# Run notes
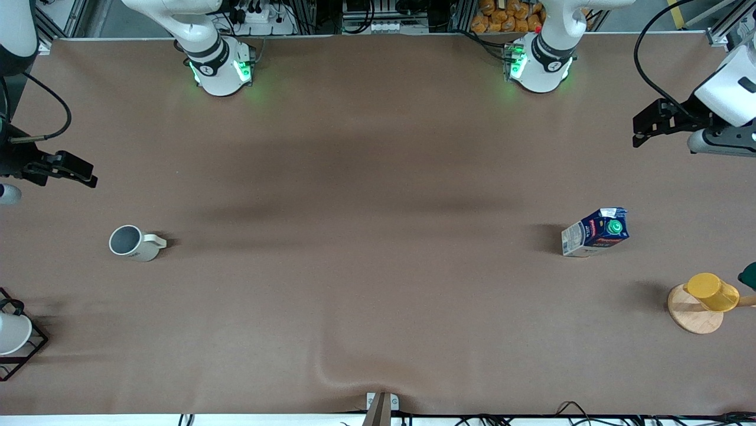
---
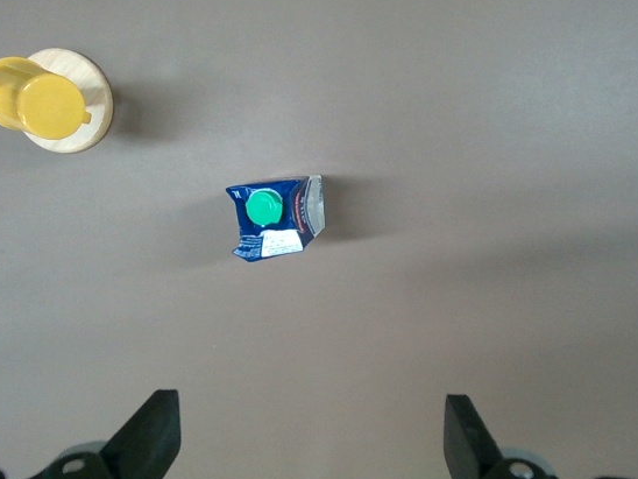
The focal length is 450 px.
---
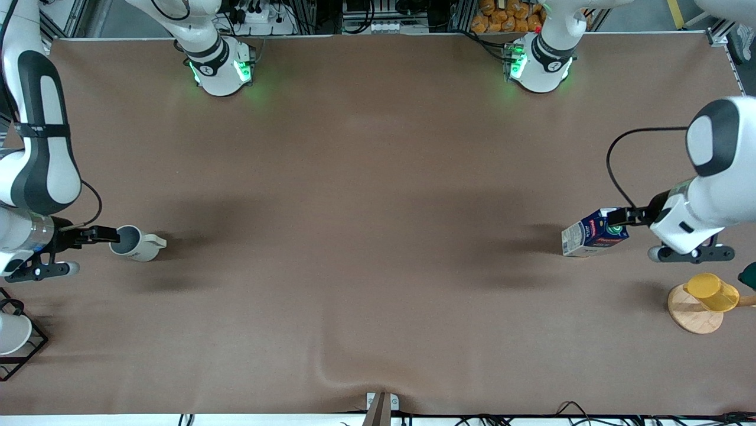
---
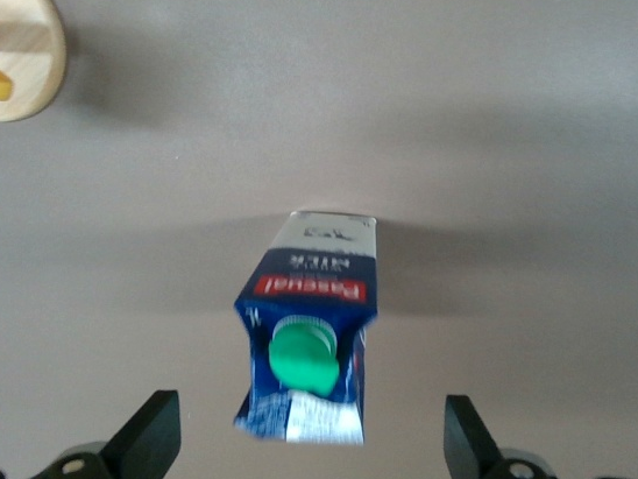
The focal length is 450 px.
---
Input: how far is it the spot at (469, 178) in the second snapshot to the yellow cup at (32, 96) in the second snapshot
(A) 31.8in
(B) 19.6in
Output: B
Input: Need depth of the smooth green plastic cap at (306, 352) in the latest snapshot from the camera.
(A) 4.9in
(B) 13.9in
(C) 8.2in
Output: C
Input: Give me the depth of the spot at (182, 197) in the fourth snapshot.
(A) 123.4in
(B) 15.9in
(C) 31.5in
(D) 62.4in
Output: B
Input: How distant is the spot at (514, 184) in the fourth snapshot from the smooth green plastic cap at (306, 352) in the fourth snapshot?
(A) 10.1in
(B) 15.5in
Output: A
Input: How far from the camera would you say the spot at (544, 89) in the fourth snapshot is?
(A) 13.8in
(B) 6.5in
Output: A
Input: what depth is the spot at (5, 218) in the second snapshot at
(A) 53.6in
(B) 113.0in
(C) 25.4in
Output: C
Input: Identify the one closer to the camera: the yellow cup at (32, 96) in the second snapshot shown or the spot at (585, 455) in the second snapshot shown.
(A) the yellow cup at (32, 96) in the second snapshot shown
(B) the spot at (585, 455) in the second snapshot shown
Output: A
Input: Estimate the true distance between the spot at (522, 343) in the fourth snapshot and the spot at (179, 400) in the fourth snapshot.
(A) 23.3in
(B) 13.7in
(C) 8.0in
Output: B
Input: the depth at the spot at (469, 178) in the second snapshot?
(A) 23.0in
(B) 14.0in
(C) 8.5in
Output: A
